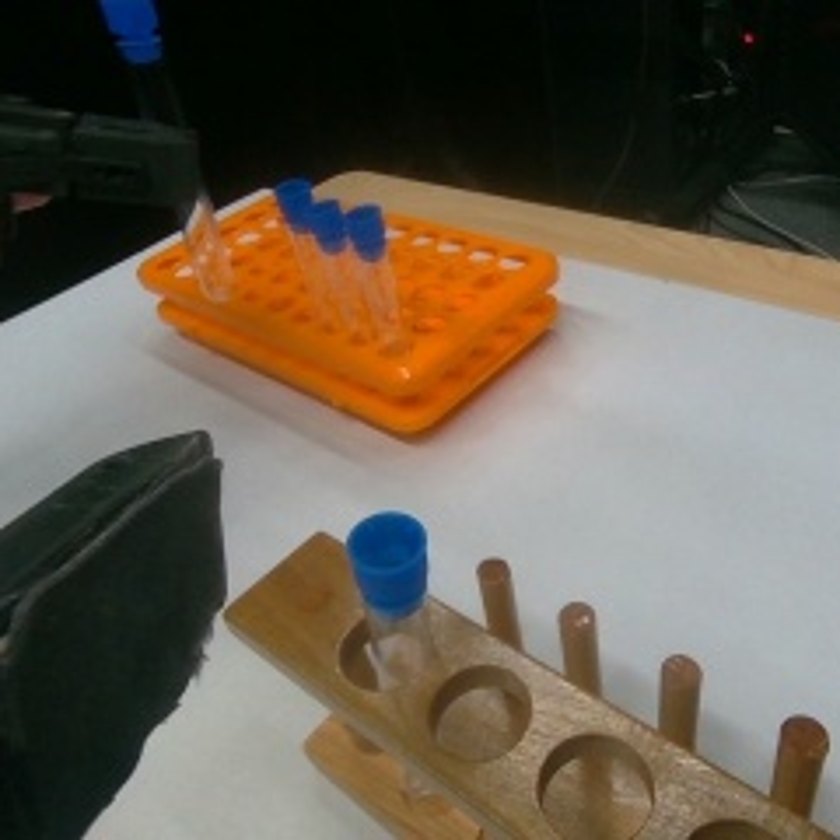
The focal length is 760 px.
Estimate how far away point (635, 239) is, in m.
0.550
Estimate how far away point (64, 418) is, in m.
0.434
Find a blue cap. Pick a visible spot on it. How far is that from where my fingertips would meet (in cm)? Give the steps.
Where the fingertips would meet: pixel (573, 463), depth ≈ 11.2 cm
Blue cap: pixel (386, 537), depth ≈ 15.8 cm
Ahead = object depth - fingertip depth = 15.8 - 11.2 = 4.6 cm
Right of the fingertips ≈ -3.5 cm
Down from the fingertips ≈ 1.8 cm
Straight-line distance = √(ahead² + right² + down²) = √(4.6² + (-3.5)² + 1.8²) = 6.1 cm
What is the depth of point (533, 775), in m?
0.153
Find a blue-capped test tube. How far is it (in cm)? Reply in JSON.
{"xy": [362, 218], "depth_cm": 31.0}
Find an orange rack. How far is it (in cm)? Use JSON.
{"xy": [474, 281], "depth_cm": 39.6}
